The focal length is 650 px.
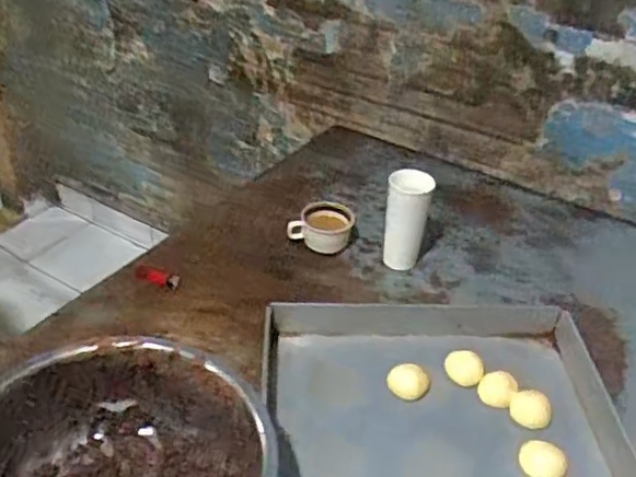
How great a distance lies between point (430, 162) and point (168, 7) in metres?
0.828

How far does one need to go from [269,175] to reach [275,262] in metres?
0.308

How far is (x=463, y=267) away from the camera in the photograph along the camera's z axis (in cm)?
116.8

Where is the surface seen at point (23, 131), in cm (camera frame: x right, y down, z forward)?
(-104.8, -38.0, 229.1)

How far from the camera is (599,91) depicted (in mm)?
1247

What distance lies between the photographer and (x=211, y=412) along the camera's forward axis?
80.0 centimetres

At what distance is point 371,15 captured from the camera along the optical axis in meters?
1.441

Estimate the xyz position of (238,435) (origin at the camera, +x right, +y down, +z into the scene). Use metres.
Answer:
(-0.095, 0.235, 0.774)

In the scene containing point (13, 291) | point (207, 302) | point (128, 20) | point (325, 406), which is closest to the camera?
point (325, 406)

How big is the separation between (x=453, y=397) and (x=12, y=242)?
2.016m

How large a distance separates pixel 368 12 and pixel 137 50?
2.509 ft

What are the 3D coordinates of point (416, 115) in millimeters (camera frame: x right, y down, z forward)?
(225, -282, 1508)

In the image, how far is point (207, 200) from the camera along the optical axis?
85.26 inches

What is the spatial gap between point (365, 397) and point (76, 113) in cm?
165.7

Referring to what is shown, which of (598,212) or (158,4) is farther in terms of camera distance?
(158,4)

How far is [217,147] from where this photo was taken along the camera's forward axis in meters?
1.934

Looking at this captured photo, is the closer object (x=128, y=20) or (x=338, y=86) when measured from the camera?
(x=338, y=86)

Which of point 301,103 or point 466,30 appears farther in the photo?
point 301,103

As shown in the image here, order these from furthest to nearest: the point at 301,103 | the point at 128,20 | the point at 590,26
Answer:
the point at 128,20 > the point at 301,103 > the point at 590,26

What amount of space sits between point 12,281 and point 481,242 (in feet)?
5.268

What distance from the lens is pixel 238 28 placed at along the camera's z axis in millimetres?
1639

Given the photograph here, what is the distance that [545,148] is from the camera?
1371mm

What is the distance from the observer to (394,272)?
1139 millimetres
